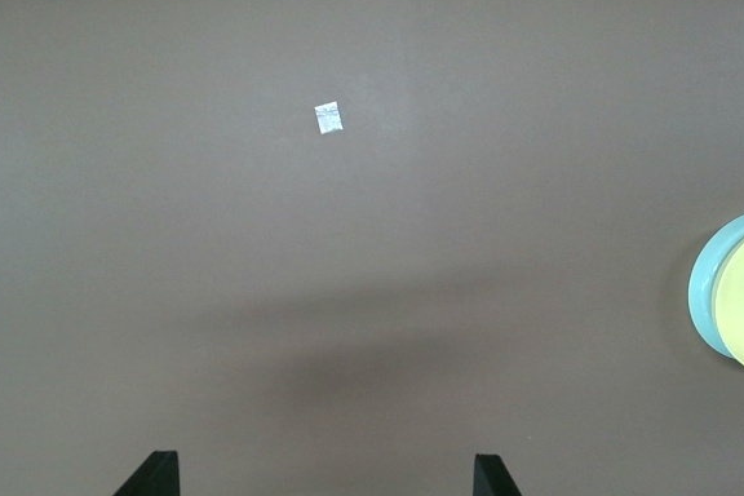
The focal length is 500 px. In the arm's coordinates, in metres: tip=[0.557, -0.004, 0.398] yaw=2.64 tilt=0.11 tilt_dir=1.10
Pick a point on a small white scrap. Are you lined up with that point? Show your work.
Small white scrap: pixel (328, 119)
Spot straight below the gripper: (348, 261)
Error right in the image: about -0.018 m
Error up in the image: about 0.154 m
Image right, in the arm's axes = (cos(yaw), sin(yaw)) = (cos(2.64), sin(2.64)) = (-0.877, 0.481)
Image up, in the arm's axes = (-sin(yaw), cos(yaw)) = (-0.481, -0.877)
Move = error right * image right + error up * image up = -0.018 * (-0.877, 0.481) + 0.154 * (-0.481, -0.877) = (-0.058, -0.144) m
Target = tip + move = (0.557, -0.004) + (-0.058, -0.144) = (0.499, -0.148) m
Length of the move = sqrt((-0.058)^2 + (-0.144)^2) = 0.155 m
Lined up (within 0.02 m)? 0.155 >= 0.02, so no
